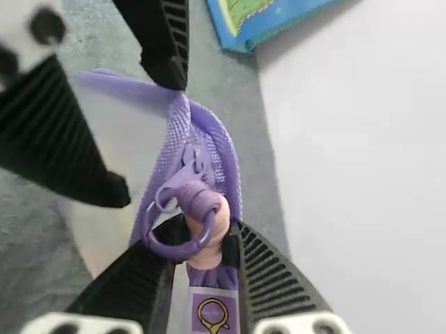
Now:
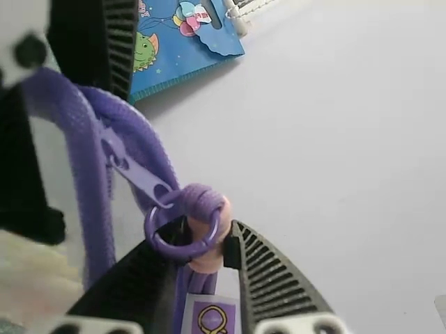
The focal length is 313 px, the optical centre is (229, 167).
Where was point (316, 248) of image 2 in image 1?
[433, 226]
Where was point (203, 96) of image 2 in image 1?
[316, 47]
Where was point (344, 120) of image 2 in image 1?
out of view
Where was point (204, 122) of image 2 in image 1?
[315, 77]
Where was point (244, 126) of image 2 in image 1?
[361, 81]
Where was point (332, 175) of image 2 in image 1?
out of view
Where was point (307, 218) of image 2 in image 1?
[427, 191]
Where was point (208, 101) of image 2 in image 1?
[322, 52]
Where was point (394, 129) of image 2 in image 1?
out of view
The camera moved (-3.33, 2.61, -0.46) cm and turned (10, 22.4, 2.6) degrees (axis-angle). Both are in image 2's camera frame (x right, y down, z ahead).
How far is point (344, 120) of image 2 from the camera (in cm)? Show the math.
Match in image 1: out of view, so can't triangulate
Depth by eye ≈ 52.0 cm
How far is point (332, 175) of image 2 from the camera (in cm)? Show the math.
Match in image 1: out of view, so can't triangulate
Depth by eye ≈ 50.6 cm
